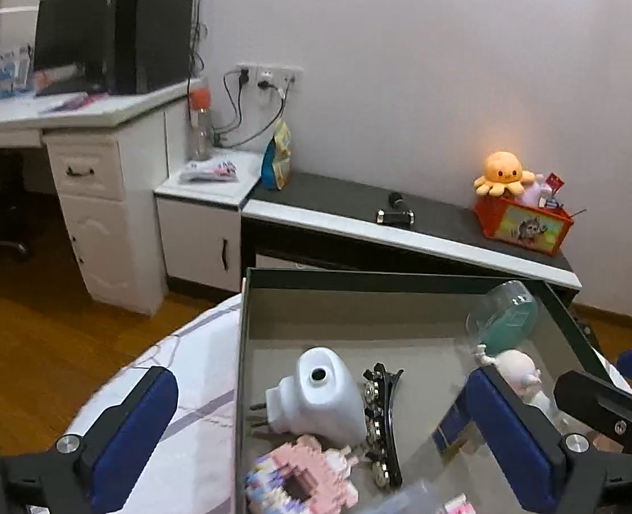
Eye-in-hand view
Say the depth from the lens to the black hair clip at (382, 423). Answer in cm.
20.7
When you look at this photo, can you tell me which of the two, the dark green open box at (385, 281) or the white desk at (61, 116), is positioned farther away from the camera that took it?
white desk
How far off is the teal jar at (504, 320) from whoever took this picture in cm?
25.1
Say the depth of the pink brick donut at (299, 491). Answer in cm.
15.8
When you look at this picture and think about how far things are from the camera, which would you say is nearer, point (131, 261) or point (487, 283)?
point (487, 283)
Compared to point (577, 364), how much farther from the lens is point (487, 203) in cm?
90.9
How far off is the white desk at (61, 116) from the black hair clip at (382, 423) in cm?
104.3
